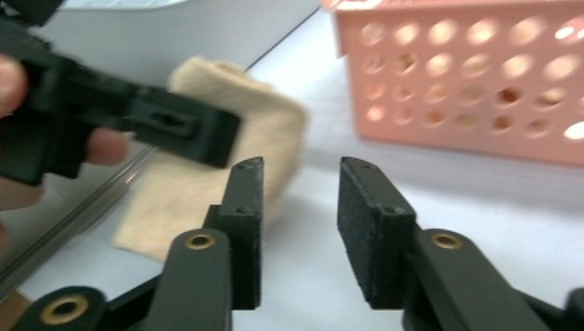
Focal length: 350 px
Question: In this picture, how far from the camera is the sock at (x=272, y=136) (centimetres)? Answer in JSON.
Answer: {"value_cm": 14.3}

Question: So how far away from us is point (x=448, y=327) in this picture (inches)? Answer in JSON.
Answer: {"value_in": 2.2}

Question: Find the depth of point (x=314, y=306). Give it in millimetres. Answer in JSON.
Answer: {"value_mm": 142}

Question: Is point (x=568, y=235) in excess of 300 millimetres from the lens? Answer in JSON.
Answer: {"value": false}

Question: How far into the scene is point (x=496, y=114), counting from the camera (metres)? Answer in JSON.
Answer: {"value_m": 0.166}

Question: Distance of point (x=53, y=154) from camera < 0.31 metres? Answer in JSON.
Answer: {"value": true}

